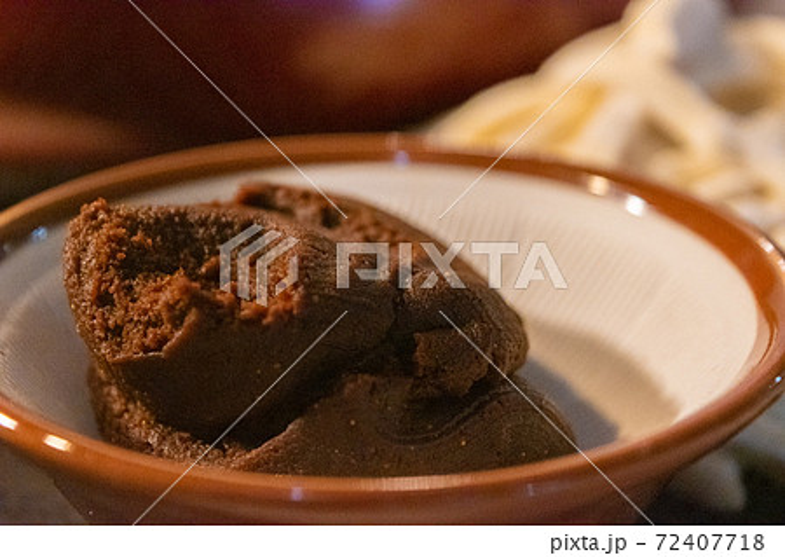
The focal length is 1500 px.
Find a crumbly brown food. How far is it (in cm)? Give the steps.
Position in the image: (250, 344)
Opposite edges: (68, 288), (564, 425)
Apparent size = √((564 − 68)² + (425 − 288)²) = 515 px
Actual size ≈ 10.0 cm
Distance = focal length × actual size ÷ apparent size = 1500 × 10.0 ÷ 515 = 29.1 cm
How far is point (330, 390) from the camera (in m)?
0.287
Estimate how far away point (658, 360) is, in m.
0.343
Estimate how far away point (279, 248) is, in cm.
29.4
